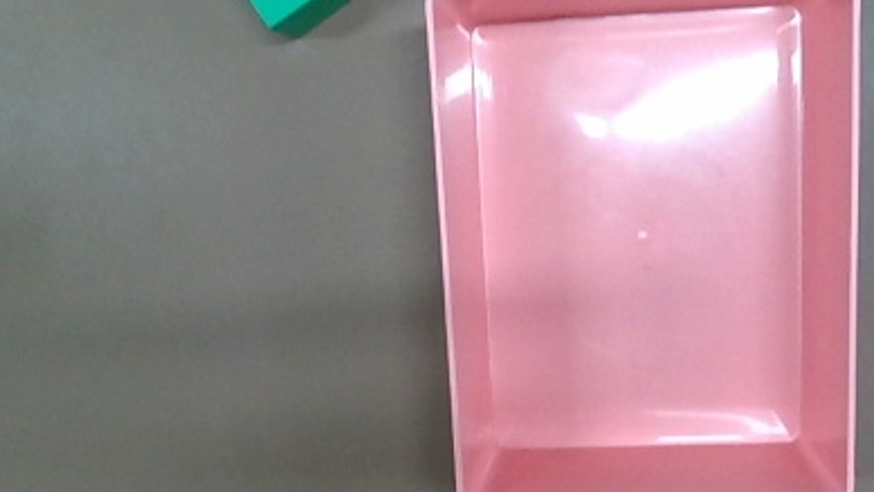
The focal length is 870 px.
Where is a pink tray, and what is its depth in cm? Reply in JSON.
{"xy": [648, 129], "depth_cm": 58.9}
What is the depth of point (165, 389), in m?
0.653
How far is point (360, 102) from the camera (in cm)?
60.1
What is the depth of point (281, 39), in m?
0.598
